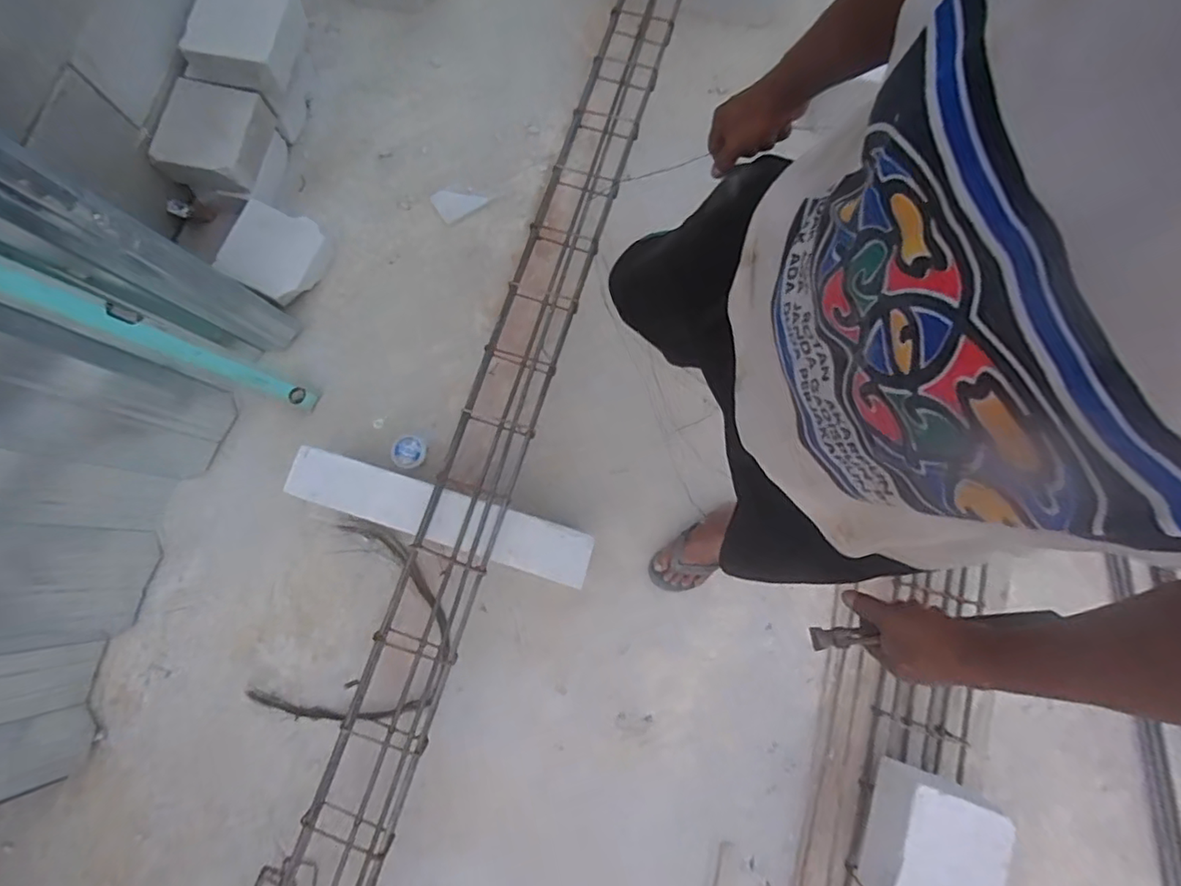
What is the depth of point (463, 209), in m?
1.482
